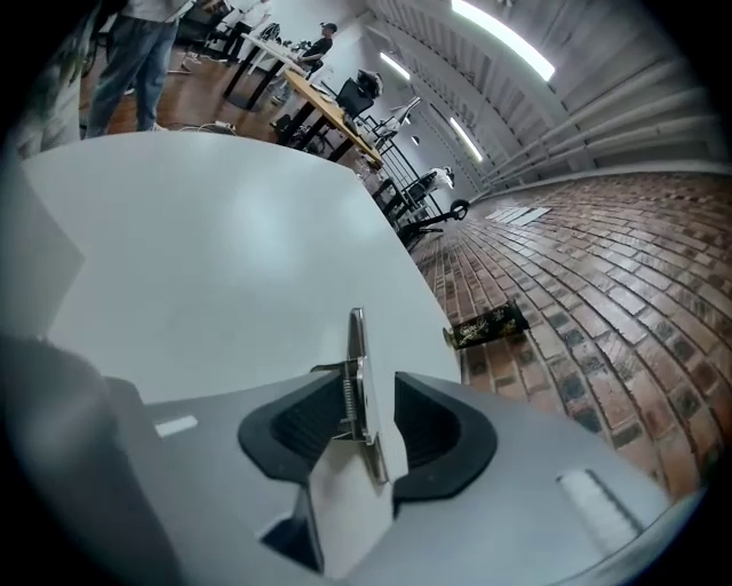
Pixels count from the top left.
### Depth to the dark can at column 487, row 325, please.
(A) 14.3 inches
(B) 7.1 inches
A

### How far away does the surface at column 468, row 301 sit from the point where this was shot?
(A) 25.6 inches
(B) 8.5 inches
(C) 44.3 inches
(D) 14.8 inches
A

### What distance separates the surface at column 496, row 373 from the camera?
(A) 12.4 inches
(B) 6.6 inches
A

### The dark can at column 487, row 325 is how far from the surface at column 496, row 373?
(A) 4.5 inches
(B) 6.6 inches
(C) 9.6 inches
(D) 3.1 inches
A

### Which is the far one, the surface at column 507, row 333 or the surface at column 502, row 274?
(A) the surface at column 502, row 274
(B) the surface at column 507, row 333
A

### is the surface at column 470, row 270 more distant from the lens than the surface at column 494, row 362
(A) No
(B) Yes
B

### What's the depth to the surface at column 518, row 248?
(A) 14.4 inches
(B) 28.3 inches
B

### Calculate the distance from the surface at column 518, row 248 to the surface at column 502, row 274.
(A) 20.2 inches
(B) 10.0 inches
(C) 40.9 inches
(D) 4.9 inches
B

